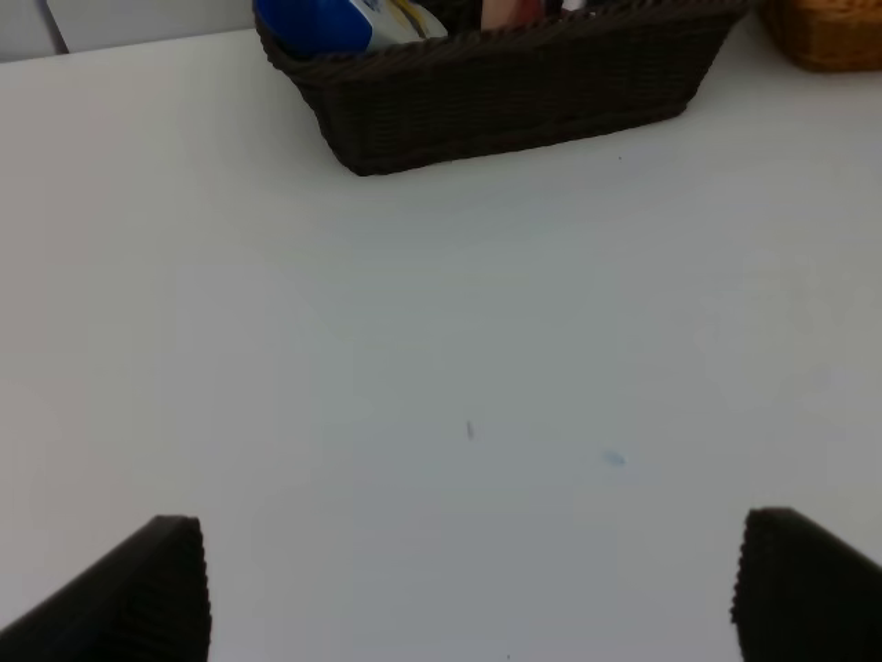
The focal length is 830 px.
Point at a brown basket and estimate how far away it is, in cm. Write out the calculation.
Pixel: (616, 68)
Opposite edges: (303, 97), (716, 54)
Size in the image = sqrt((716 - 303)^2 + (97 - 54)^2) = 415 px
Real size ≈ 24.8 cm
Distance = focal length * real size / size in the image = 830 * 24.8 / 415 = 49.6 cm
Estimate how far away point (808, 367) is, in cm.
44.4
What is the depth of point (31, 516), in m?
0.402
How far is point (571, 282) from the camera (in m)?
0.479
